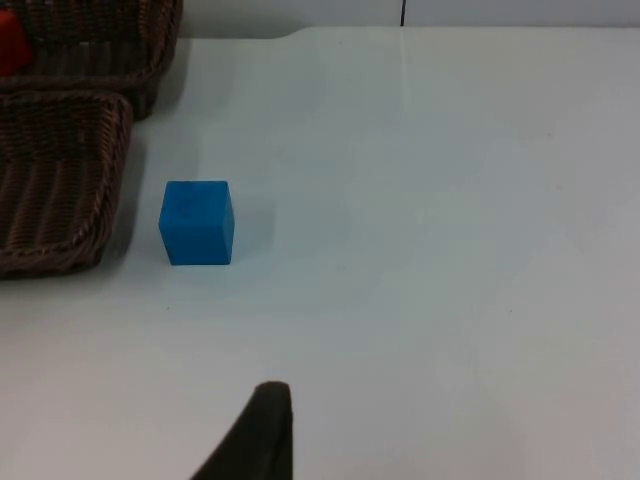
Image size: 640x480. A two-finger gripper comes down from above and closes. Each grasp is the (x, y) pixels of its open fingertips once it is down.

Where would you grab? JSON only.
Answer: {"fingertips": [[157, 228], [244, 228]]}

